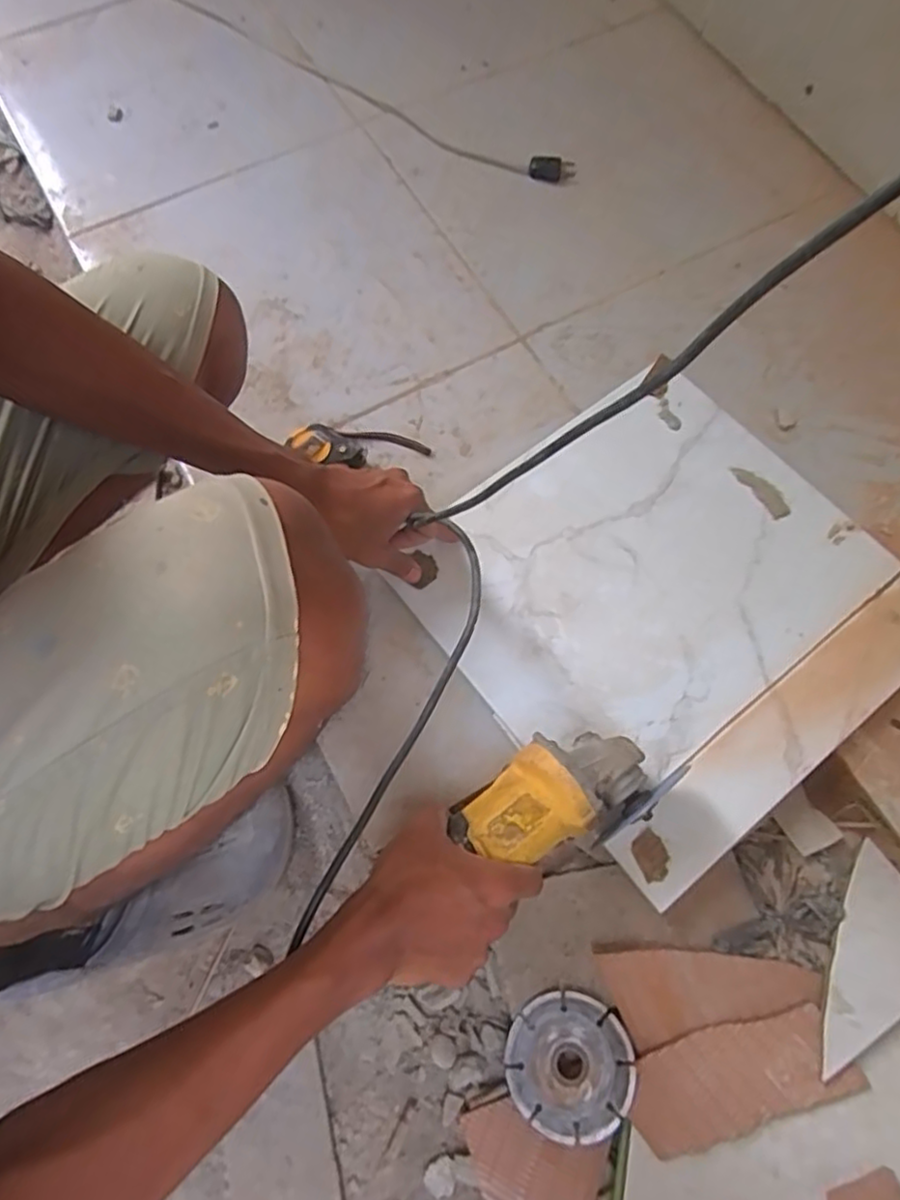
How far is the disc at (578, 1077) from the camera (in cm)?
51.1
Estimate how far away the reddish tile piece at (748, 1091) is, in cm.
50.1
